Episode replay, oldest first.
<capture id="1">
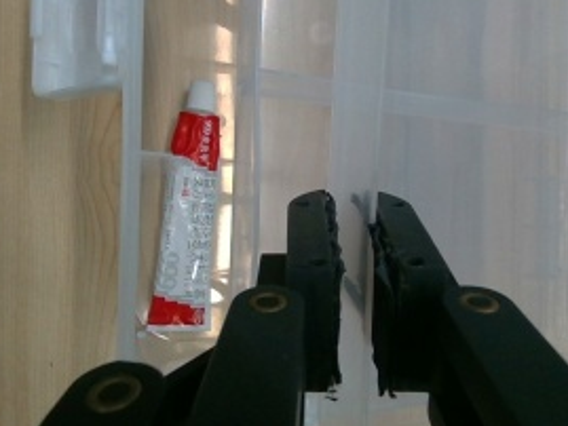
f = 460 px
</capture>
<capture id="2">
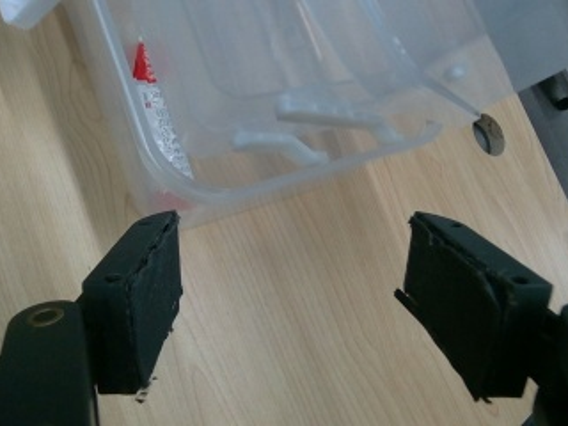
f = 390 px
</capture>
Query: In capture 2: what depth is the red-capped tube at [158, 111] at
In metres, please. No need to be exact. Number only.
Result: 0.25
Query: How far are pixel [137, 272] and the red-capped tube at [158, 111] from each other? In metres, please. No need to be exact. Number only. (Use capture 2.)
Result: 0.20
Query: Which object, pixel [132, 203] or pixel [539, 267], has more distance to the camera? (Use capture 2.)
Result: pixel [539, 267]
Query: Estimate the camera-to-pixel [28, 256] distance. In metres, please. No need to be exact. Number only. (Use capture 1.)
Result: 0.23
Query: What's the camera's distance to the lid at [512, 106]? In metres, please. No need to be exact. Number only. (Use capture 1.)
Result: 0.21
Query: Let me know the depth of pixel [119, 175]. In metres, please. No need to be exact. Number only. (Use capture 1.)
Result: 0.25
